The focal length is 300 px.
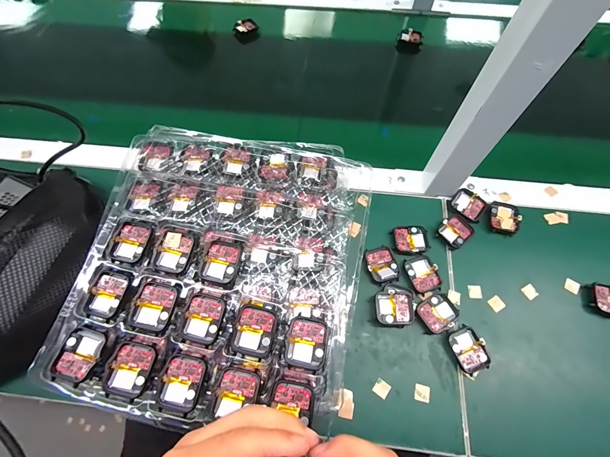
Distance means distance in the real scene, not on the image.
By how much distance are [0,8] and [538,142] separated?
1.133m

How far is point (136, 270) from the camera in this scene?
11.80 inches

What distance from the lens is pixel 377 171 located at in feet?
1.425

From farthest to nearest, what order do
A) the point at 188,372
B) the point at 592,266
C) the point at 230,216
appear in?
1. the point at 592,266
2. the point at 230,216
3. the point at 188,372

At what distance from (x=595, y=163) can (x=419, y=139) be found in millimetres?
279

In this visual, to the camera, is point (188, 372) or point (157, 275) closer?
point (188, 372)

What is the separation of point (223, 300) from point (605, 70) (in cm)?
106.8

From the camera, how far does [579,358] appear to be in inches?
13.11

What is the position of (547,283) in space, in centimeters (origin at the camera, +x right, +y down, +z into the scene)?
(30.0, 6.9, 36.7)

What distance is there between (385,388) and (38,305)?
387 millimetres

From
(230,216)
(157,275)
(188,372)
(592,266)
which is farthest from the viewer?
(592,266)

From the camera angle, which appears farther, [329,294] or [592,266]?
[592,266]

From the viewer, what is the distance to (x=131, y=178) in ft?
1.107

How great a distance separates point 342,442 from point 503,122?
0.317m

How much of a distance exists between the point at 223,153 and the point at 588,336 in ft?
1.575

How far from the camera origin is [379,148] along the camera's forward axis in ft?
1.556

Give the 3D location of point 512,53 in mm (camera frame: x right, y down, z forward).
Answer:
(169, -143, 241)

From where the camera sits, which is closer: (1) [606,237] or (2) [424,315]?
(2) [424,315]

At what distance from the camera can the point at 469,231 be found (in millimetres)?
389

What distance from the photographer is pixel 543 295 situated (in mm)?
360

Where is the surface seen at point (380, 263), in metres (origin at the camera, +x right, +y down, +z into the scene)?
(0.095, 0.044, 0.372)

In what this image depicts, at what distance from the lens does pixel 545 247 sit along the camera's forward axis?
0.388 metres

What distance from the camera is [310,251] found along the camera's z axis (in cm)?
31.5
